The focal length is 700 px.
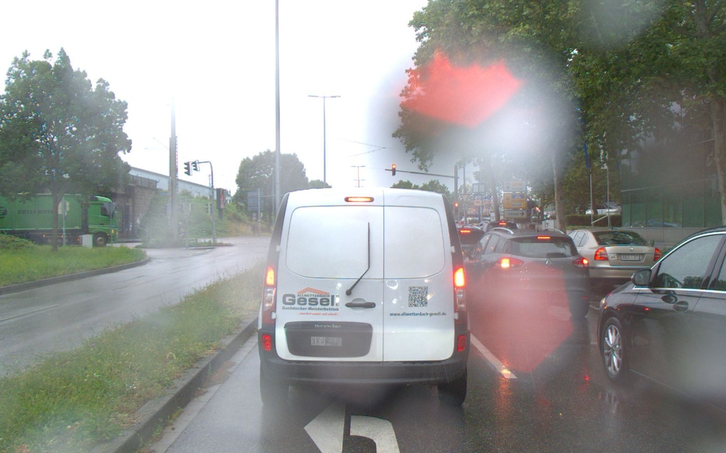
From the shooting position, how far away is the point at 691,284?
5781 millimetres

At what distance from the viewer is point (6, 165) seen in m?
31.5

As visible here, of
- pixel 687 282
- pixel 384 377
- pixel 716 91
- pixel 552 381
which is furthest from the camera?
pixel 716 91

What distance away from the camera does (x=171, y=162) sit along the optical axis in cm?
5267

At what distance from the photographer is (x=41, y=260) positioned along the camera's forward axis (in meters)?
27.4

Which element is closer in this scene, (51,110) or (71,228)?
(51,110)

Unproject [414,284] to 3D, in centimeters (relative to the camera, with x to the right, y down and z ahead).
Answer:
(40, 43, 549)

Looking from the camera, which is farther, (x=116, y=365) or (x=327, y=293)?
(x=116, y=365)

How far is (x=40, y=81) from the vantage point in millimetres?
30423

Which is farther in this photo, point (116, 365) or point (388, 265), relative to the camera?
point (116, 365)

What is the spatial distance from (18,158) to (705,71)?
2776 centimetres

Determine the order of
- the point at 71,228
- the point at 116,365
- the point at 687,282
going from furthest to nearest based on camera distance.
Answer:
the point at 71,228 > the point at 116,365 > the point at 687,282

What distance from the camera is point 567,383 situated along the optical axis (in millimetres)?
11171

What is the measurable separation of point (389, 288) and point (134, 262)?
27339mm

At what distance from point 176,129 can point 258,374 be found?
4978 cm

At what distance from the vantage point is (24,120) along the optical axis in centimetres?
3223

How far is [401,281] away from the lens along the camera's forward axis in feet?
18.0

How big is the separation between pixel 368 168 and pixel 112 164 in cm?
2793

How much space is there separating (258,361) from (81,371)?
5.81 feet

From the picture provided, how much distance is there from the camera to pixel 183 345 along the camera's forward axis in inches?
299

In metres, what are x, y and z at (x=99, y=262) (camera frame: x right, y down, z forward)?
(-10.11, 1.33, 27.17)

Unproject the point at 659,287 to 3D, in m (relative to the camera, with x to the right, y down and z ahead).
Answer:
(2.57, 0.50, 6.05)

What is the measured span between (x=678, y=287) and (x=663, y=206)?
4008 cm
